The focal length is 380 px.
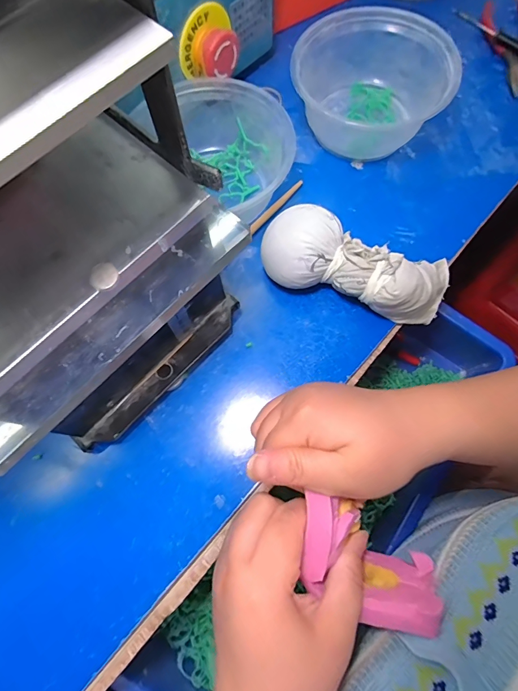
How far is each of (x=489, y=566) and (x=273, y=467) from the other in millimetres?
138

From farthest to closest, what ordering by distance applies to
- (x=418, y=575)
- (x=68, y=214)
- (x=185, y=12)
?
(x=185, y=12) → (x=418, y=575) → (x=68, y=214)

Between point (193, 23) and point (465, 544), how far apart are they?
0.423m

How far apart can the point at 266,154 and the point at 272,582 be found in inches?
12.56

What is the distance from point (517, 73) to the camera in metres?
0.373

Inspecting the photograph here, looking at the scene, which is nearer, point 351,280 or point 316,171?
point 351,280

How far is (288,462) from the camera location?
19.5cm

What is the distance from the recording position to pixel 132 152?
17.6cm

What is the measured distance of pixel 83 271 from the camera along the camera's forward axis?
0.155 metres

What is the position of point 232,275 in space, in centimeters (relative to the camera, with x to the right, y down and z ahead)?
(-2.3, -6.0, 32.4)

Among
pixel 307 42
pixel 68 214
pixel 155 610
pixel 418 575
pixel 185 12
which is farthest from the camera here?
pixel 307 42

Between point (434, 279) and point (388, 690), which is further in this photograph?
point (434, 279)

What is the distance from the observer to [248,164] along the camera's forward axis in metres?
0.345

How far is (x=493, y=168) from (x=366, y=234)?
138 millimetres

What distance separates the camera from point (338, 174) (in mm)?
355

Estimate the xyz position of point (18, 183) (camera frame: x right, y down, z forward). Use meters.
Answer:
(-0.109, -0.073, 0.171)

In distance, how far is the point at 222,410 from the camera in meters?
0.289

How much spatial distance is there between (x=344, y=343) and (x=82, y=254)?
0.669 feet

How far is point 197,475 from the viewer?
274 millimetres

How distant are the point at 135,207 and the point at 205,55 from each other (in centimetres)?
22.4

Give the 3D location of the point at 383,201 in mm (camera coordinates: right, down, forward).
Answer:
(113, -132, 344)

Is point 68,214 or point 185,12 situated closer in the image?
point 68,214

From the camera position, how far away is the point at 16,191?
0.552 ft
